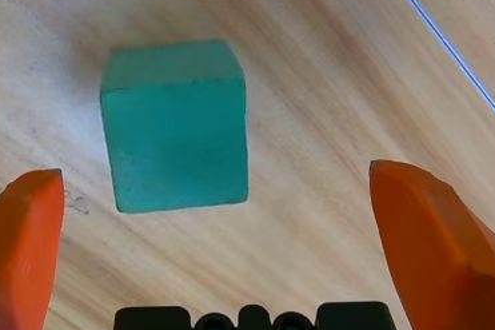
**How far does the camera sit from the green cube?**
~145 mm

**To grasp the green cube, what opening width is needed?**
~39 mm

